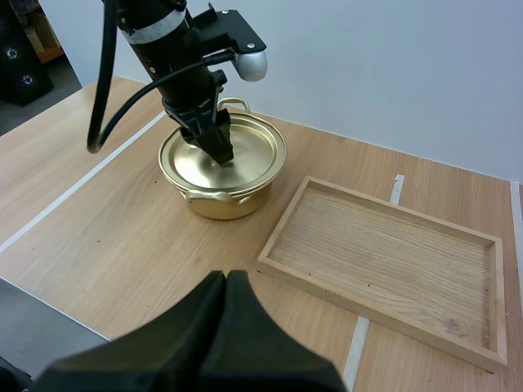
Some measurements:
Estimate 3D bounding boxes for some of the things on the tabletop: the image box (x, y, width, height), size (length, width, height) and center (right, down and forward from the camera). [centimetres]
1. wooden tray: [257, 177, 250, 195], [25.8, 16.3, 2.5], [14.5, 7.5, 38.3] cm

